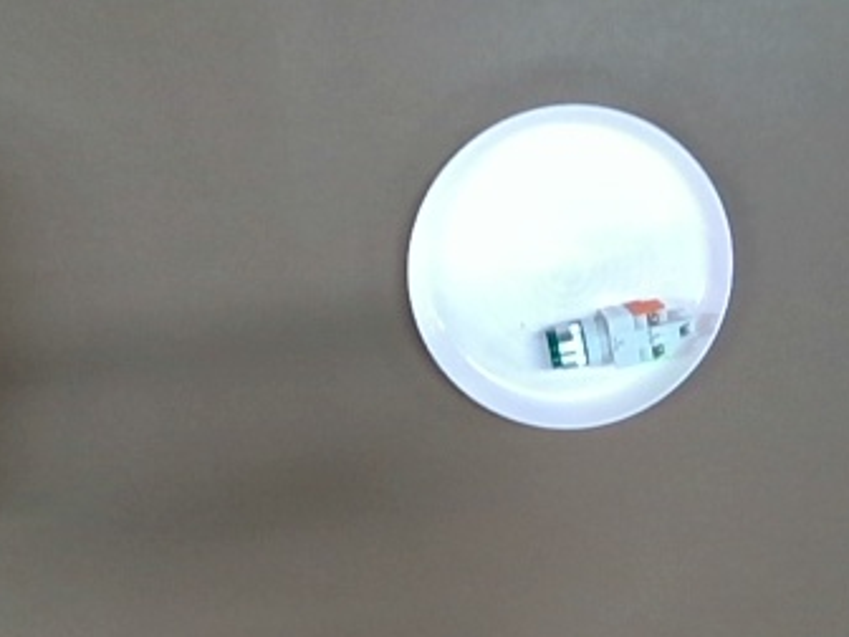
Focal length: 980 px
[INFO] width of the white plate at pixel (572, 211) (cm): 19
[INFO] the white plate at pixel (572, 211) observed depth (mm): 564
